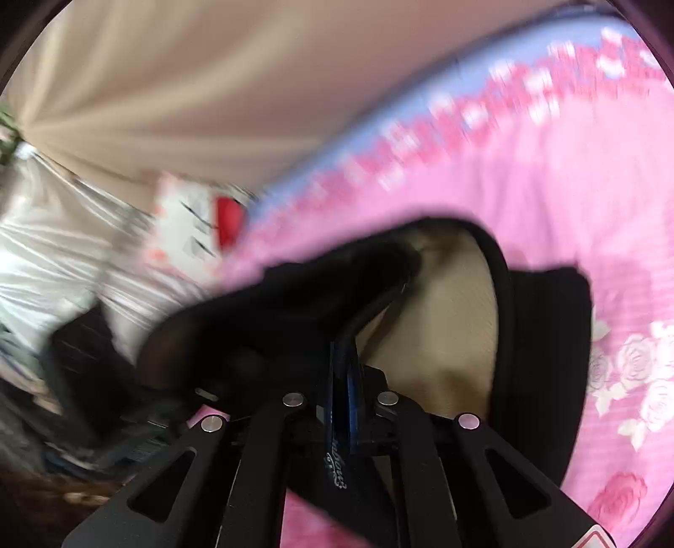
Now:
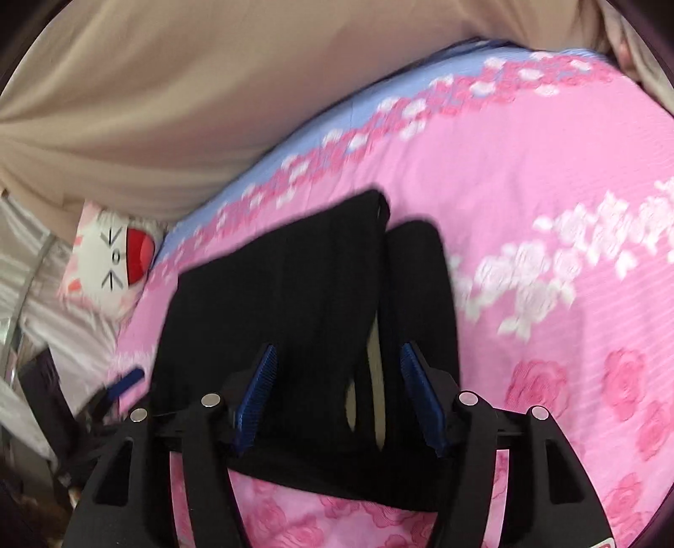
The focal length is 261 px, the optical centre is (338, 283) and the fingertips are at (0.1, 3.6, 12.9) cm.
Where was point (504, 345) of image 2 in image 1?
[614, 450]
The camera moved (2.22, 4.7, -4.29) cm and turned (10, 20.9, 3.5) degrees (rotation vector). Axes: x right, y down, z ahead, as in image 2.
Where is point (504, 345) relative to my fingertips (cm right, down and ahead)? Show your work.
Match in image 1: (614, 450)
Lens distortion: too large to triangulate
Estimated depth ≈ 11.6 cm
Right of the camera ≈ 8.9 cm
Down from the camera ≈ 3.3 cm
From the fingertips = (right, down, depth) − fingertips = (8.9, 3.3, 11.6) − (0.1, 3.6, 12.9) = (8.8, -0.3, -1.3) cm
If I closed now, would that point be between the fingertips? no
